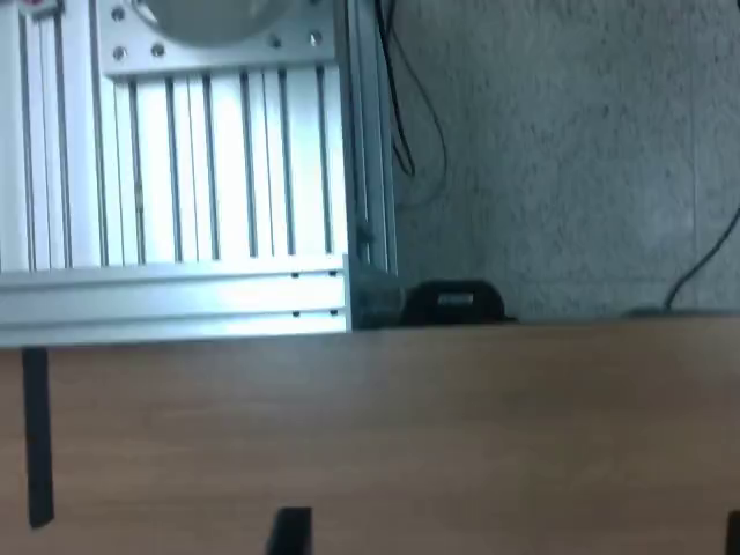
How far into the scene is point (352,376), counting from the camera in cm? 60.0
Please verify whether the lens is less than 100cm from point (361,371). Yes.
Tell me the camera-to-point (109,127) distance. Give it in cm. 55.8
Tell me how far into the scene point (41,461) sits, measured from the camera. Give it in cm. 62.6
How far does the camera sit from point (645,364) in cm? 57.6
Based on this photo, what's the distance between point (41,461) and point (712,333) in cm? 57.7
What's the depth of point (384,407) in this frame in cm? 59.7
